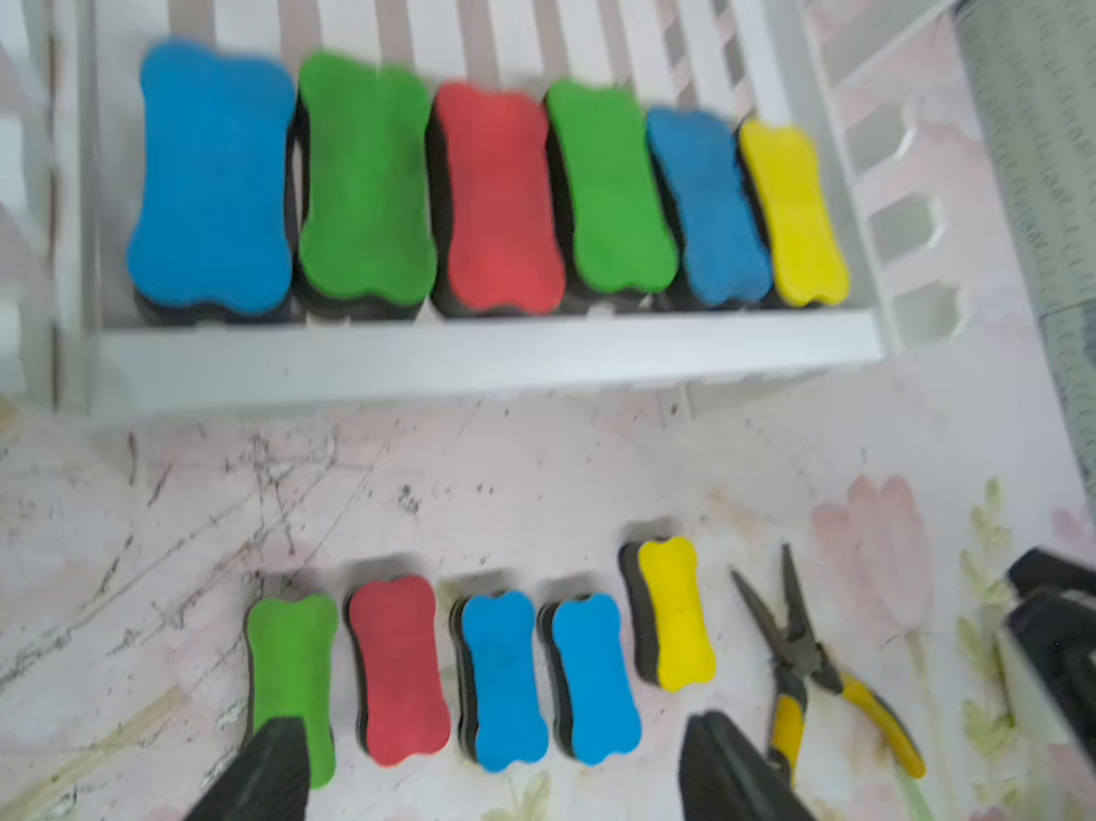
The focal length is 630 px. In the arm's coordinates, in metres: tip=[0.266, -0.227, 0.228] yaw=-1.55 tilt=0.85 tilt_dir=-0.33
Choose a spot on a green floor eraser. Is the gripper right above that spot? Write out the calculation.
Green floor eraser: pixel (293, 672)
Spot straight below the gripper: (330, 666)
Error right in the image ≈ -0.014 m
Error up in the image ≈ -0.002 m
Image right, in the arm's axes = (cos(yaw), sin(yaw)) = (cos(-1.55), sin(-1.55)) = (0.021, -1.000)
Image up, in the arm's axes = (-sin(yaw), cos(yaw)) = (1.000, 0.021)
Move = error right · image right + error up · image up = -0.014 · (0.021, -1.000) + (-0.002) · (1.000, 0.021) = (-0.002, 0.014) m
New position = tip + move = (0.266, -0.227) + (-0.002, 0.014) = (0.264, -0.213) m
Length of the move = √((-0.002)² + 0.014²) = 0.014 m
Lined up (within 0.02 m)? 0.014 < 0.02, so yes
